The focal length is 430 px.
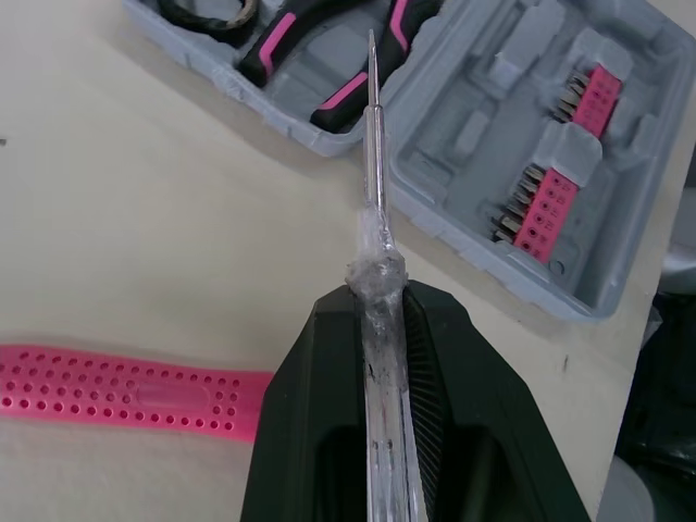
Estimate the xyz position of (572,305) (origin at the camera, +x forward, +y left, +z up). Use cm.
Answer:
(17.4, -9.2, -1.7)

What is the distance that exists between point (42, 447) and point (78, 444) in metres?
0.011

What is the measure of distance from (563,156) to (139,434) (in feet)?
0.694

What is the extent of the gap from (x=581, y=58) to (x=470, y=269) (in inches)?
5.33

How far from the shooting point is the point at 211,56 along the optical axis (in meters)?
0.171

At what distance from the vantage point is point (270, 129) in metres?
0.188

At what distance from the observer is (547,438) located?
59 millimetres

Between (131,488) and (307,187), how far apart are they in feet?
0.424

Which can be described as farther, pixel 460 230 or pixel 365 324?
pixel 460 230

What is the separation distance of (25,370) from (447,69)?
8.16 inches

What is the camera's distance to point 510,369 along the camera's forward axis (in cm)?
6.7

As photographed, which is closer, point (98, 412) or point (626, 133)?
point (98, 412)

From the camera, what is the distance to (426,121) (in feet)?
0.628

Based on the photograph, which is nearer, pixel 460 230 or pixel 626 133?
pixel 460 230

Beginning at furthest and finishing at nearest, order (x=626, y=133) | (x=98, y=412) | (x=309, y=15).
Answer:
(x=626, y=133), (x=309, y=15), (x=98, y=412)

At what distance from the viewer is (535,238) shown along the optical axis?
0.598ft

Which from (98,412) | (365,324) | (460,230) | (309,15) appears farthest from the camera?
(309,15)

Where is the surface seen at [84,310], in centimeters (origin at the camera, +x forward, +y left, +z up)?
(15.2, 9.6, -1.7)

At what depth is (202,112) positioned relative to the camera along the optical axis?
0.602 feet

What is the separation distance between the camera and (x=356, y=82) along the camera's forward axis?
0.183 metres

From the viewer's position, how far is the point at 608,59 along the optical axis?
0.737 feet

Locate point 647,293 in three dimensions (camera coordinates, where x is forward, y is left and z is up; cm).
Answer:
(21.2, -15.0, -1.5)

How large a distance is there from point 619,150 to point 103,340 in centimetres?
25.0
